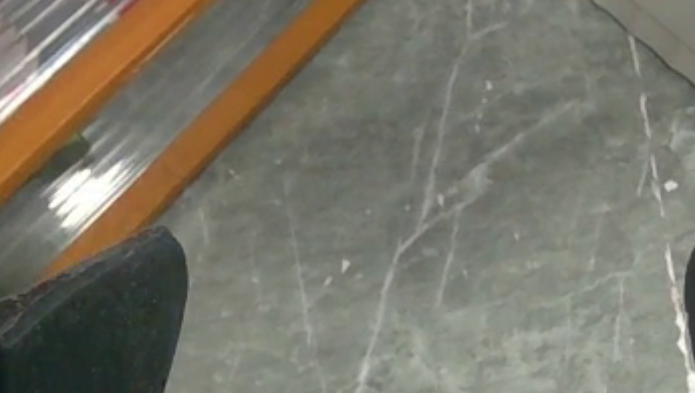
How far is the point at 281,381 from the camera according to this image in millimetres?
473

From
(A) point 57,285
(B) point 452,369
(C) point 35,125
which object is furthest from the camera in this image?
(B) point 452,369

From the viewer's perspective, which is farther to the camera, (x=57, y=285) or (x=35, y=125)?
(x=35, y=125)

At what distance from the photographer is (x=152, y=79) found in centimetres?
51.4

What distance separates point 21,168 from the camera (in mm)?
344

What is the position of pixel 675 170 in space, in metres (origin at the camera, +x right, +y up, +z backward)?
(0.206, 0.016, -0.522)

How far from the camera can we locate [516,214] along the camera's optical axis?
50.9 centimetres

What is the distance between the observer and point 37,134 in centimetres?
34.7

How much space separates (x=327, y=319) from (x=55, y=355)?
0.38 metres

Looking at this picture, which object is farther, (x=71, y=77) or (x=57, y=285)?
(x=71, y=77)

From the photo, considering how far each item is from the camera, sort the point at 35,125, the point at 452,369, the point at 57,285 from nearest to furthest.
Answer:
the point at 57,285 < the point at 35,125 < the point at 452,369

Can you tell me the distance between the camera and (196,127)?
1.615 feet

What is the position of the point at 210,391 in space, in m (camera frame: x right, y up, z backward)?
(-0.068, -0.100, -0.470)

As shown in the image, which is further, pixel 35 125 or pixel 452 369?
pixel 452 369

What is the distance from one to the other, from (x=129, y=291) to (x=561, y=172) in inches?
16.66

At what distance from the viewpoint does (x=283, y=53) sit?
20.11 inches

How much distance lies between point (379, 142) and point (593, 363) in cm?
17.7

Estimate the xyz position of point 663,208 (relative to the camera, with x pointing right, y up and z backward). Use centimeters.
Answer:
(19.4, -0.8, -51.4)

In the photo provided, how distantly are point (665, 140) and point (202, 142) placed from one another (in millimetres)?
282

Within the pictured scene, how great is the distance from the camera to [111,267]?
12.5cm

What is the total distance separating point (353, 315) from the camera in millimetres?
485

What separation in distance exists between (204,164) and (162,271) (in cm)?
36.0
